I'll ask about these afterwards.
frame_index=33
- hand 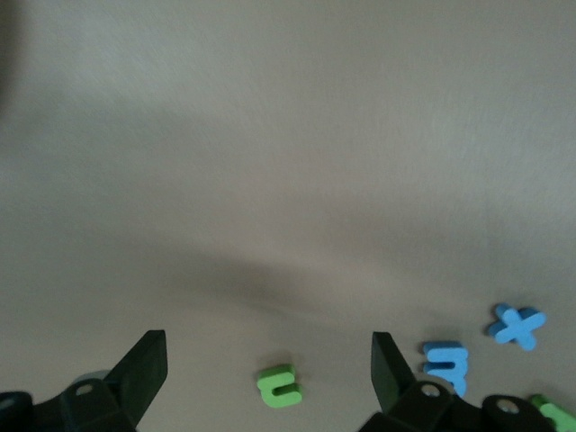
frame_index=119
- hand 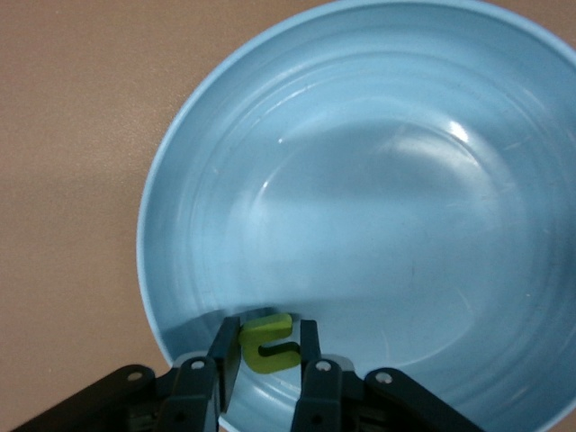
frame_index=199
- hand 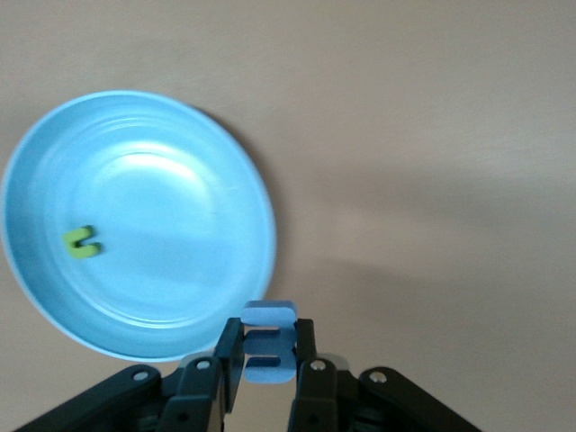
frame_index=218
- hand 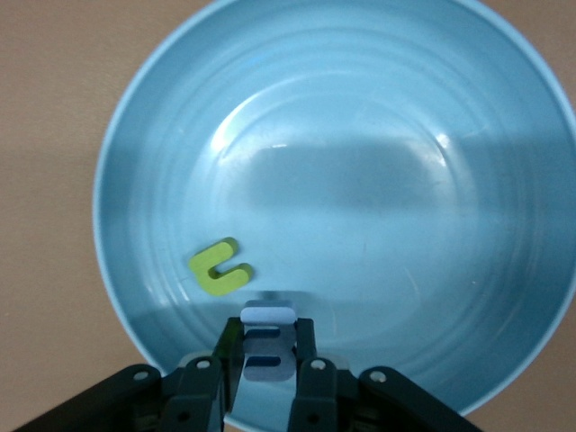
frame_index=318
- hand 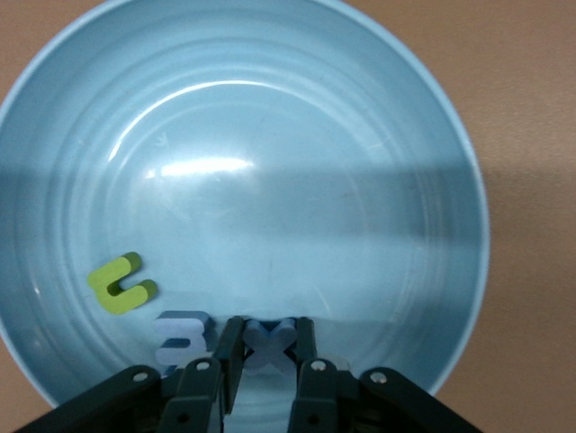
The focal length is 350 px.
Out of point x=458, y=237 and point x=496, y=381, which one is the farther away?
Point x=496, y=381
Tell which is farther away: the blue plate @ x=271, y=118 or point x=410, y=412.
The blue plate @ x=271, y=118
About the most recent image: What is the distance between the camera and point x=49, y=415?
9 cm
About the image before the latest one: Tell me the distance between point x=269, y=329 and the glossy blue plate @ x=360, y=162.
8 cm
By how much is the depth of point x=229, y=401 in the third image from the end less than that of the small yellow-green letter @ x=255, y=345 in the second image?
2 cm
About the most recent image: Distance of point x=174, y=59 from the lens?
14 cm
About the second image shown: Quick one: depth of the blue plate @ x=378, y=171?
15 cm
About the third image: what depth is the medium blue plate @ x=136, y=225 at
27 cm
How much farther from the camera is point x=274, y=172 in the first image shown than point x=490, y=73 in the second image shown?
6 cm
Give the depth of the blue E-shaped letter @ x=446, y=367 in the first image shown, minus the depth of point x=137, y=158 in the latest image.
6 cm
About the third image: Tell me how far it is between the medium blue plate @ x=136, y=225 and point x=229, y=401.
18 cm
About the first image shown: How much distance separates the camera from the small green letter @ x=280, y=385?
21 cm
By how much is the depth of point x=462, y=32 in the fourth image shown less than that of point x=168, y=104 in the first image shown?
6 cm
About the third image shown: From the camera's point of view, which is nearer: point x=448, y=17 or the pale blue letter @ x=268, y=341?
The pale blue letter @ x=268, y=341
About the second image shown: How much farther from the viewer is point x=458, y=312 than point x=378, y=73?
2 cm
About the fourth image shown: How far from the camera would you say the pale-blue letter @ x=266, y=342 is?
15 cm
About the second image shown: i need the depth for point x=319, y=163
15 cm
